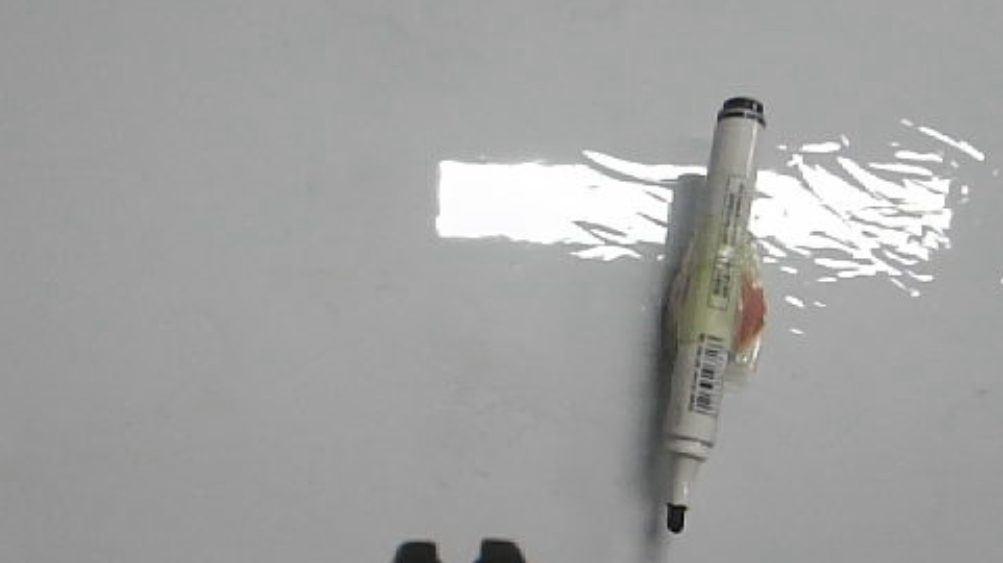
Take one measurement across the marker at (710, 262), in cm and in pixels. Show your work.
Physical span ≈ 13.5 cm
Opposite edges: (676, 531), (731, 98)
Span in pixels = √((731 - 676)² + (531 - 98)²) = 436 px
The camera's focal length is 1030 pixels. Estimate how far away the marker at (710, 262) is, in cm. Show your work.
Distance = focal length × physical span / span in pixels = 1030 × 13.5 / 436 = 31.9 cm
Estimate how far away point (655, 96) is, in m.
0.357
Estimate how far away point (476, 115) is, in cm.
34.7
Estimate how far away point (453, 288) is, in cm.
32.4
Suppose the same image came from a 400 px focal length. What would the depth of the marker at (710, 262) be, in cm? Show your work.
Distance = focal length × physical span / span in pixels = 400 × 13.5 / 436 = 12.4 cm
